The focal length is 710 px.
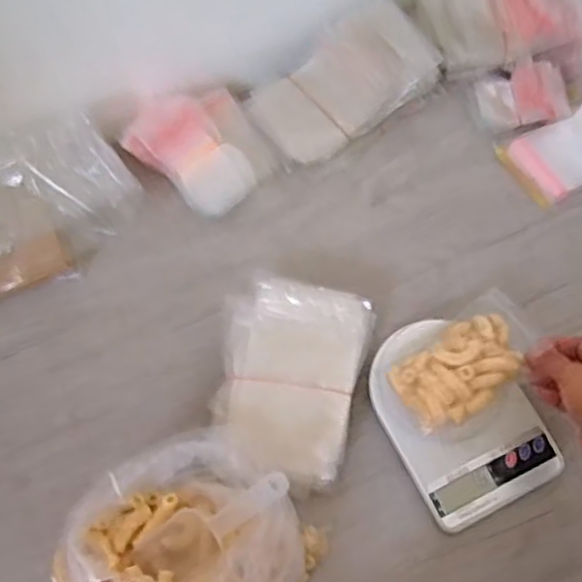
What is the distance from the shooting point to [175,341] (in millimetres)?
716

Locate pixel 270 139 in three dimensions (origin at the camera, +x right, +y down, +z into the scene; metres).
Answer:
(-0.022, -0.167, 0.792)

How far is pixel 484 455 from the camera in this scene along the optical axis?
2.115 feet

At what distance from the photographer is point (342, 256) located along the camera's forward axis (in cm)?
74.3

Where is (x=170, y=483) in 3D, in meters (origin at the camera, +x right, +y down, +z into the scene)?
(-0.104, 0.167, 0.619)

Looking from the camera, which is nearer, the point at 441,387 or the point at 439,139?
the point at 441,387

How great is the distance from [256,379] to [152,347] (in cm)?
12.9

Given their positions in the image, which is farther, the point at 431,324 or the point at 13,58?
the point at 13,58

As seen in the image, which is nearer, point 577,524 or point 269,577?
point 269,577

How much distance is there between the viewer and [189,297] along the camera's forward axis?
73.2 cm

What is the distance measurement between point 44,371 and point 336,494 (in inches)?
12.45

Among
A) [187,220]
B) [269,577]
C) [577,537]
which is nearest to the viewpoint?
[269,577]

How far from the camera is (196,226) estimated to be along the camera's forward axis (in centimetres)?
77.4

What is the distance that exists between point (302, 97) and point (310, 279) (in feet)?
0.716

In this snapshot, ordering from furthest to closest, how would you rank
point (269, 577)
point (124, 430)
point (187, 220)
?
point (187, 220) > point (124, 430) > point (269, 577)

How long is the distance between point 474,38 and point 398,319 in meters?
0.322

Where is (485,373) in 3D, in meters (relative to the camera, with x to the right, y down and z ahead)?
(0.171, 0.073, 0.623)

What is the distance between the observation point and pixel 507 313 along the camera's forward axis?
0.658 metres

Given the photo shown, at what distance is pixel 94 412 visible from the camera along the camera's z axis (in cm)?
70.3

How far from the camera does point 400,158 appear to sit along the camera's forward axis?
0.802m

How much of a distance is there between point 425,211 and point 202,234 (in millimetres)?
243

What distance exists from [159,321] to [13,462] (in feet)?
0.622

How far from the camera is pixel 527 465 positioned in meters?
0.641
